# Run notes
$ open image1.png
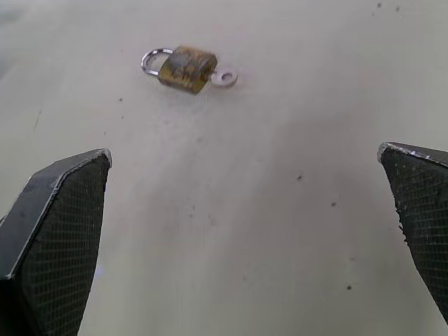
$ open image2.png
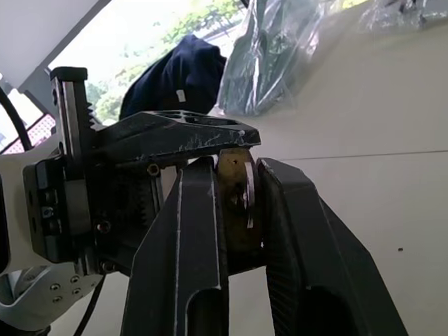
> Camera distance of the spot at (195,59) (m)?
0.937 m
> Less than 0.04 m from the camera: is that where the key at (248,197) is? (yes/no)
No
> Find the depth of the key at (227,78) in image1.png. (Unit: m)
0.186 m
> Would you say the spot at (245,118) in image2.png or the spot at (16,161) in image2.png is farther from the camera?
The spot at (245,118) in image2.png
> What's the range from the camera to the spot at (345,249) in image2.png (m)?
0.068 m
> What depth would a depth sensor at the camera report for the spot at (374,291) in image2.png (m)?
0.064 m
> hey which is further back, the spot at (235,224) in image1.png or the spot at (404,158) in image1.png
The spot at (235,224) in image1.png
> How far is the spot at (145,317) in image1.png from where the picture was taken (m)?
0.134 m
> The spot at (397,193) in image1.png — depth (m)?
0.098 m
